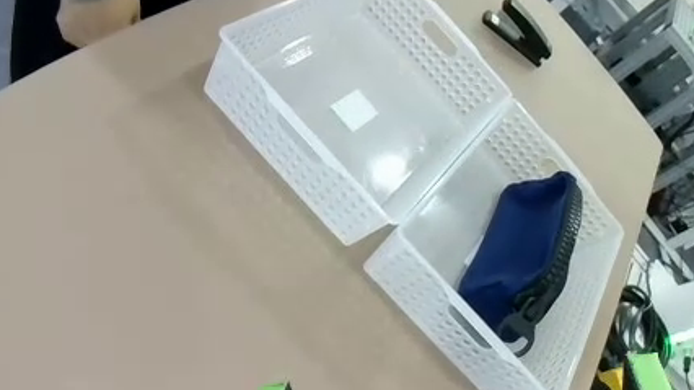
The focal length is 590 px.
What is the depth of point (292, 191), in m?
0.512
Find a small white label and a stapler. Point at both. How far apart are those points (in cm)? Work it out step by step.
Small white label: pixel (355, 110), depth ~ 60.5 cm
Stapler: pixel (515, 26), depth ~ 88.3 cm
Offset across the image ~ 29.2 cm
Depth offset = 88.3 - 60.5 = 27.8 cm
Straight-line distance = sqrt(offset across the image**2 + depth offset**2) = sqrt(29.2**2 + 27.8**2) = 40.3 cm
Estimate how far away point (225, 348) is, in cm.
41.3
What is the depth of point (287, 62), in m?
0.576
